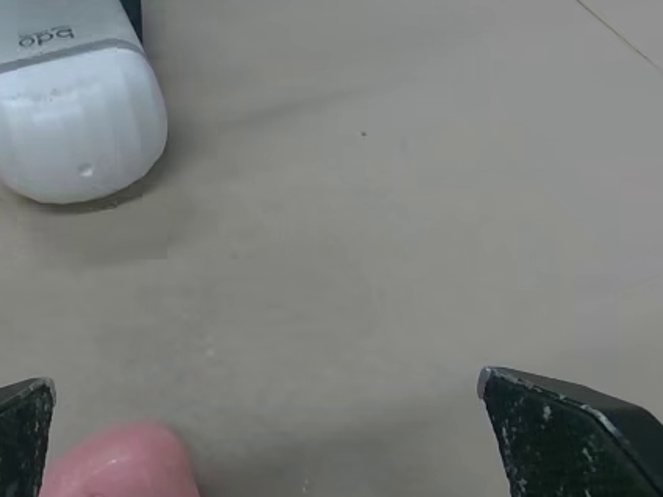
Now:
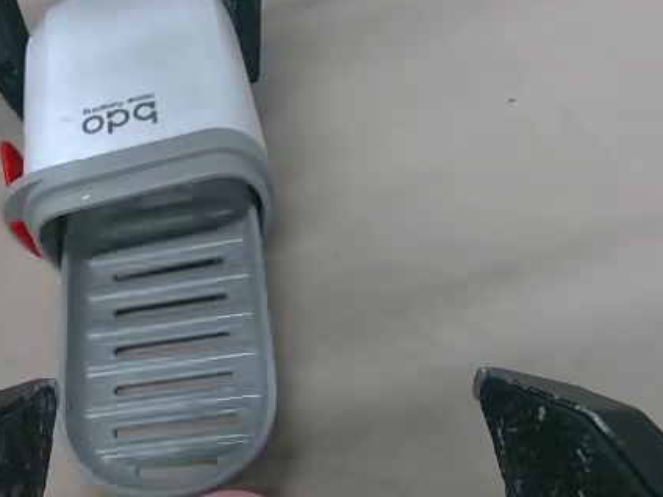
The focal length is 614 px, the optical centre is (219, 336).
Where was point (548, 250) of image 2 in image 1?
[385, 244]
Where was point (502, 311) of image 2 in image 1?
[349, 289]
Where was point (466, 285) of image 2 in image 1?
[323, 269]
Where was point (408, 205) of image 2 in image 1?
[281, 209]
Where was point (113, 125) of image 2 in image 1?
moved
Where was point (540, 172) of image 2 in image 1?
[382, 186]
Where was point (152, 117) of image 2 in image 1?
moved
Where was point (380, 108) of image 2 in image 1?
[261, 133]
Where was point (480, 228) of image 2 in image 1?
[335, 227]
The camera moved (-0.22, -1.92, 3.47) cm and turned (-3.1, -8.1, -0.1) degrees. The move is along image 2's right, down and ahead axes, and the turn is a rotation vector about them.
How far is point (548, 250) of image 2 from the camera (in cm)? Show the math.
In image 1: (385, 244)
Lens distortion: small
Corrected for the turn = (385, 244) rotated by (3.1, 8.1, 0.1) degrees = (485, 204)
Shift in x = 485 − 548 = -63 px
Pixels from centre = 485 − 219 = 266 px
Depth = (focal length × move right − pixels from centre × move ahead) ÷ shift = (614 × (-0.22) − 266 × 3.47) ÷ (-63) = (-135.08 − 923.02) ÷ (-63) = -1058.1 ÷ (-63) = 16.8 cm
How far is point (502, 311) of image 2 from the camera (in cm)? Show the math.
In image 1: (349, 289)
Lens distortion: small
Corrected for the turn = (349, 289) rotated by (3.1, 8.1, 0.1) degrees = (444, 253)
Shift in x = 444 − 502 = -58 px
Pixels from centre = 444 − 219 = 225 px
Depth = (focal length × move right − pixels from centre × move ahead) ÷ shift = (614 × (-0.22) − 225 × 3.47) ÷ (-58) = (-135.08 − 780.75) ÷ (-58) = -915.83 ÷ (-58) = 15.8 cm
